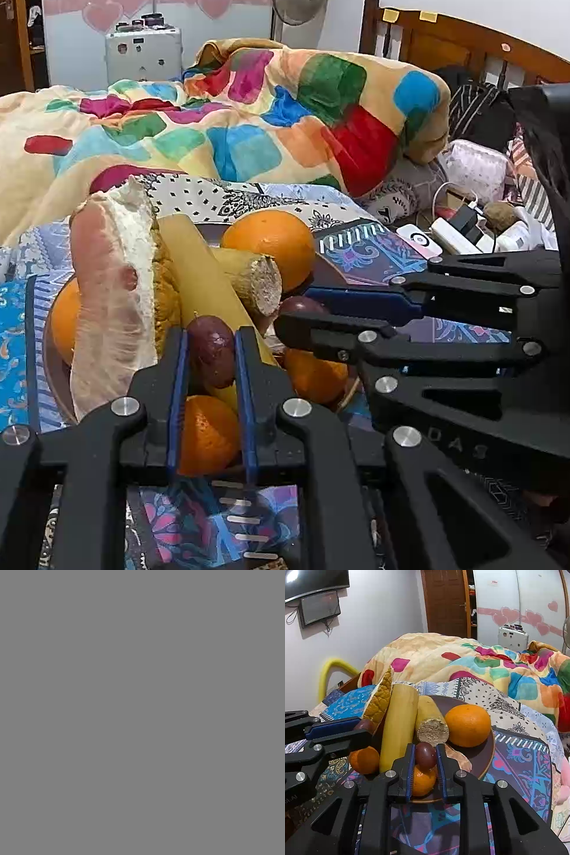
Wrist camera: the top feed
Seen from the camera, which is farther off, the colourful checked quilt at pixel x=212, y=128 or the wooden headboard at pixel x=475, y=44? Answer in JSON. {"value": "wooden headboard"}
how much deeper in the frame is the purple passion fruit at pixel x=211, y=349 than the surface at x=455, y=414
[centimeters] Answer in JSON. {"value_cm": 2.8}
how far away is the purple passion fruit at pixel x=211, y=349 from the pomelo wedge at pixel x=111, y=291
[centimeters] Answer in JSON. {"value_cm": 4.8}
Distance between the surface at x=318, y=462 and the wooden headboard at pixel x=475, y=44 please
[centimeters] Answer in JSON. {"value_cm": 147.0}
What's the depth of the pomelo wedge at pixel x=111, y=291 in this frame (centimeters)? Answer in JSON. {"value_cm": 12.7}
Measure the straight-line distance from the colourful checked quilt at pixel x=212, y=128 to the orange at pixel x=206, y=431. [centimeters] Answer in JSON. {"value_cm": 53.9}
